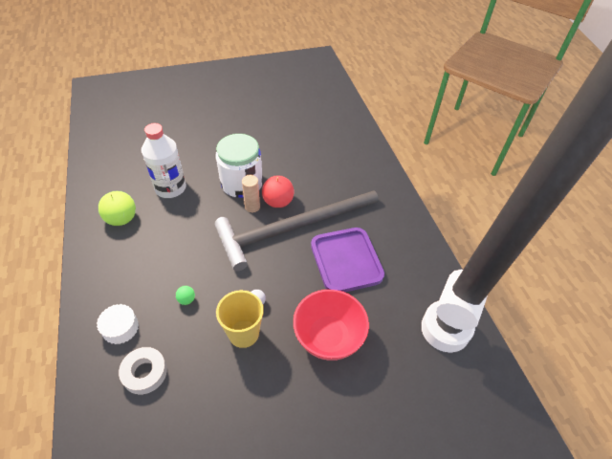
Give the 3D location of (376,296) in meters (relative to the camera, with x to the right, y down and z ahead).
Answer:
(0.122, 0.117, 0.798)

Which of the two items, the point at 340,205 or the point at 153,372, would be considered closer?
the point at 153,372

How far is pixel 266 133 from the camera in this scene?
1.06 meters

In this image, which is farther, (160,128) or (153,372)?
(160,128)

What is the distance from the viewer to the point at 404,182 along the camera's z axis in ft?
3.20

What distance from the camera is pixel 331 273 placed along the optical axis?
0.82 metres

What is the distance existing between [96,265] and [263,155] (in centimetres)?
41.0

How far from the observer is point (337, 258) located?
2.763ft

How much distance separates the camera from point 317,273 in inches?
32.44

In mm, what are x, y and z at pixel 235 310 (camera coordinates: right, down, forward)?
(-112, 129, 734)

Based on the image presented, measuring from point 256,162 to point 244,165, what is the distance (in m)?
0.03

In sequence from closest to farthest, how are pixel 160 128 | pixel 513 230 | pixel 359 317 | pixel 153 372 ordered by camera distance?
pixel 513 230 → pixel 153 372 → pixel 359 317 → pixel 160 128

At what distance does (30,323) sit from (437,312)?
1652 mm

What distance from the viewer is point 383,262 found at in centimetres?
84.3

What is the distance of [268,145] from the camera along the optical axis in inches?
40.75

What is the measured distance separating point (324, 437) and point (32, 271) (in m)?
1.70

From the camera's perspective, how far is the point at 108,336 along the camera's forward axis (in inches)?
27.99

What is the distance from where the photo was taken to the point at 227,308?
28.17 inches

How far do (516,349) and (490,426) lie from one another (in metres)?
1.20

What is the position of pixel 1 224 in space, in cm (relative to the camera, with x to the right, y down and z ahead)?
(-135.1, -2.3, 203.7)

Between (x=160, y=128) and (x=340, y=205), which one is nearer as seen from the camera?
(x=160, y=128)

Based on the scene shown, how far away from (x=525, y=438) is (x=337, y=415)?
10.66 inches

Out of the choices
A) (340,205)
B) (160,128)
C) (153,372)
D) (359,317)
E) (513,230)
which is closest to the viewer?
(513,230)
